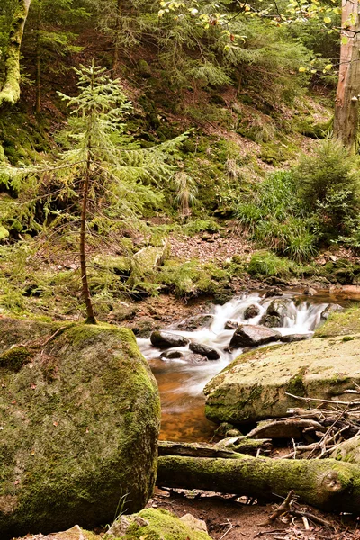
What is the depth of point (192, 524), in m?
2.837
